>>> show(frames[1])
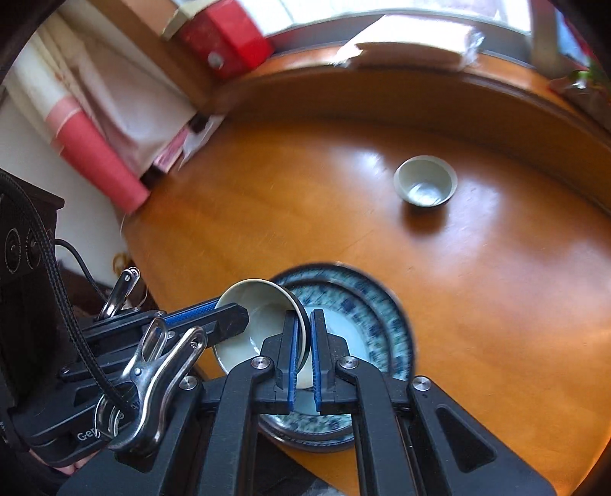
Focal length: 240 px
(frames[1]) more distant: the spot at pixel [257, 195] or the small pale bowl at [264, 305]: The spot at pixel [257, 195].
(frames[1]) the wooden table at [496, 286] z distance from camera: 15.8 cm.
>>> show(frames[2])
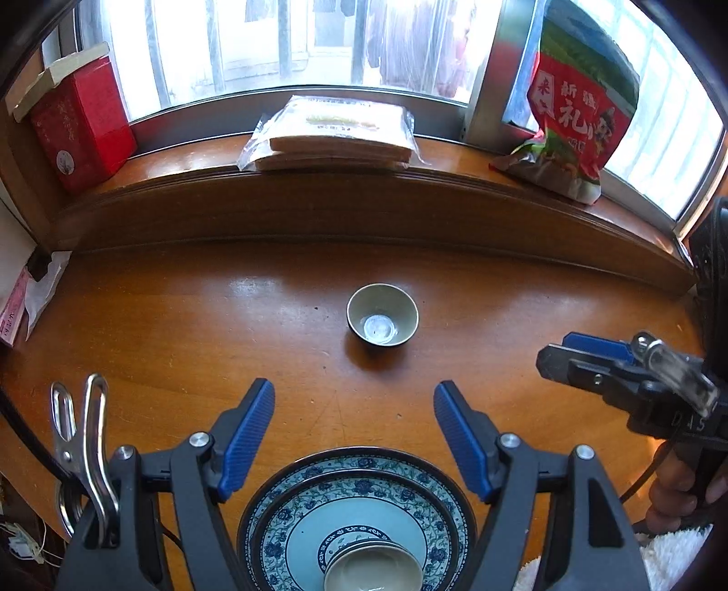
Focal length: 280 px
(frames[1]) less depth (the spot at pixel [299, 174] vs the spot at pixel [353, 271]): The spot at pixel [353, 271].
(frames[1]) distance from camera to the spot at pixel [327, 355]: 8.8 cm.
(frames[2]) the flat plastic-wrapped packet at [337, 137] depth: 21.0 cm.
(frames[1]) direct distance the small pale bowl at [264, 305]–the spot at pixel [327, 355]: 6.3 cm.
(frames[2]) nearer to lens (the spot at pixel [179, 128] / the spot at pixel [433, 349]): The spot at pixel [433, 349].
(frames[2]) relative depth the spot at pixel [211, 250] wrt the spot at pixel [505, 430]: 9.0 cm.
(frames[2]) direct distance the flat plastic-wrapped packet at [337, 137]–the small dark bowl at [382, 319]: 17.1 cm.
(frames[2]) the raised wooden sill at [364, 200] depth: 27.2 cm.
